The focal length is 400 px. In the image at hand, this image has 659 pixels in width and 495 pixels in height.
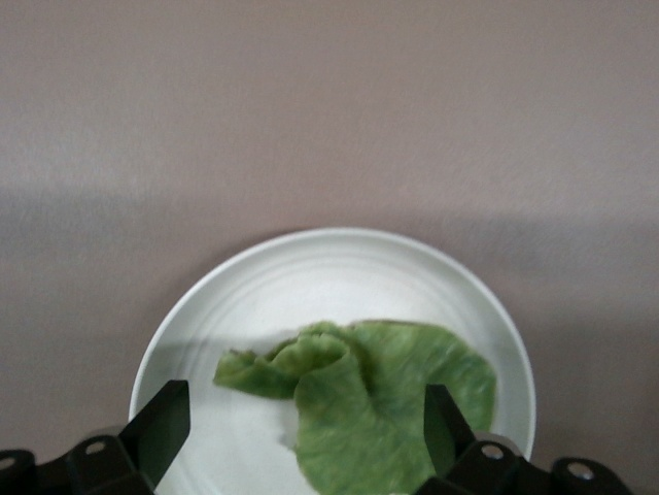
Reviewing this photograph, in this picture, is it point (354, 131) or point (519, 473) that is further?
point (354, 131)

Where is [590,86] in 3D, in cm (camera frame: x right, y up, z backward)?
(13.7, 8.8, -21.0)

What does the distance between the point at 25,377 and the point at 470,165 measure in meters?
0.255

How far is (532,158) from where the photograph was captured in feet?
0.696

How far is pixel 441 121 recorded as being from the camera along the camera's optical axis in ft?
0.676

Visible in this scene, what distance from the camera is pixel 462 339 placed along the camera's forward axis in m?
0.210

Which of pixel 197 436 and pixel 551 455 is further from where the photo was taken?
pixel 551 455

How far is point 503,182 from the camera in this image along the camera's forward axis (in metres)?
0.212

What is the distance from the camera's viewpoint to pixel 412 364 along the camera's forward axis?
204 mm

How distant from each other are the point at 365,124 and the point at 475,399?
0.154m

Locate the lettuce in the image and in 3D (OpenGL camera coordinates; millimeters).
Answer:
(371, 397), at (20, -74, -202)

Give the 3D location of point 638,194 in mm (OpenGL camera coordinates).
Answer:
(170, 32, -219)

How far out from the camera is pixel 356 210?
0.208 meters

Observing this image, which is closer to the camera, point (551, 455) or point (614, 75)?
point (614, 75)

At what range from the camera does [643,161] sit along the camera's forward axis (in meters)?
0.217

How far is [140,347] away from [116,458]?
0.374 ft

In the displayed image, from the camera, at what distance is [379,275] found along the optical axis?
8.01 inches
